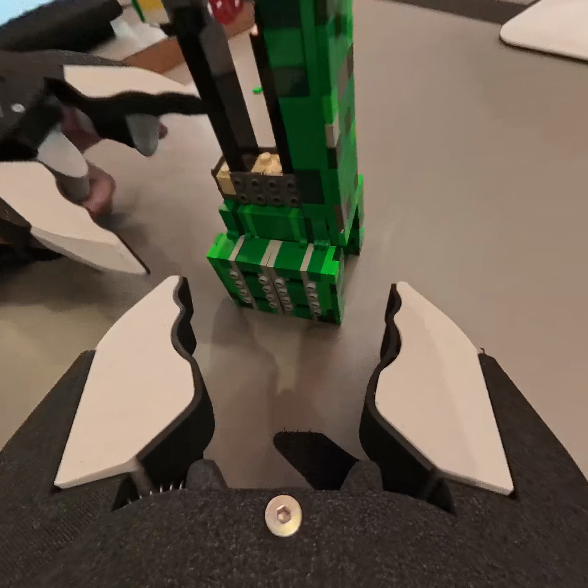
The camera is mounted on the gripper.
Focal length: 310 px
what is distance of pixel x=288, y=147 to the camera Roughly 114 mm.
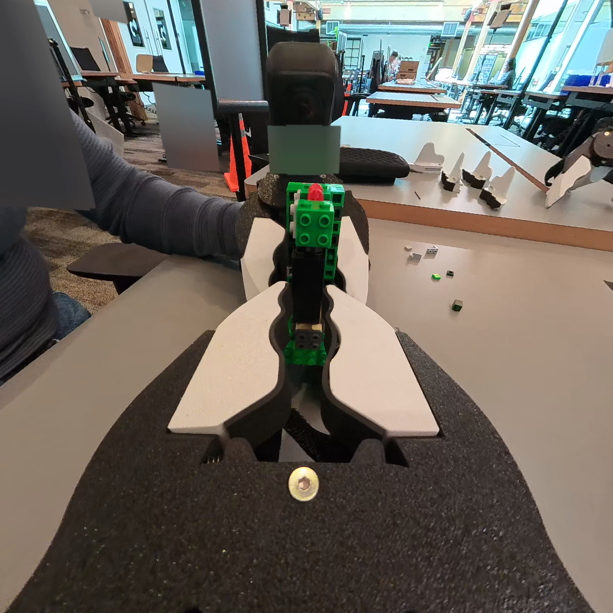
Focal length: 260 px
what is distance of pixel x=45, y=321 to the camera Roughly 287 mm.
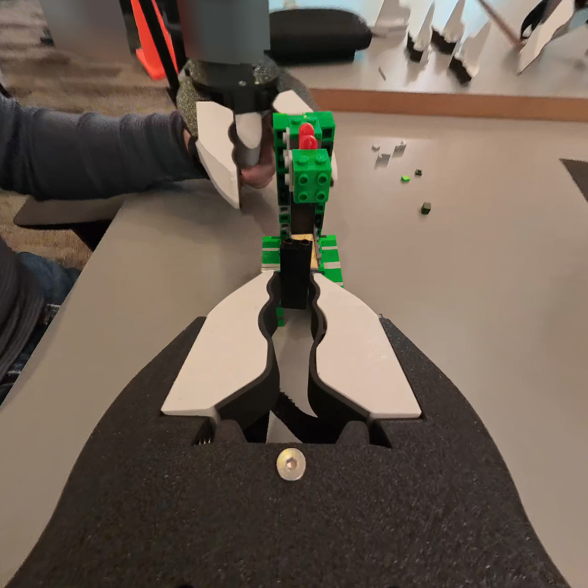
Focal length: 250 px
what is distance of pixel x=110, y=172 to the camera Roughly 291 mm.
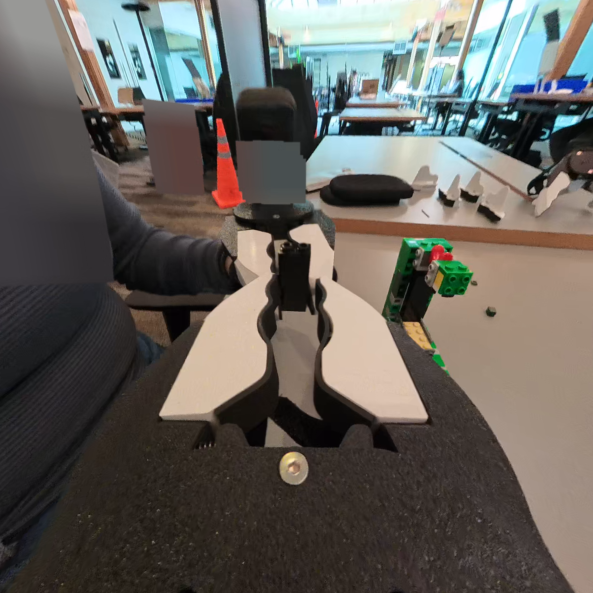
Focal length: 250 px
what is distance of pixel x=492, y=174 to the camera Roughly 766 mm.
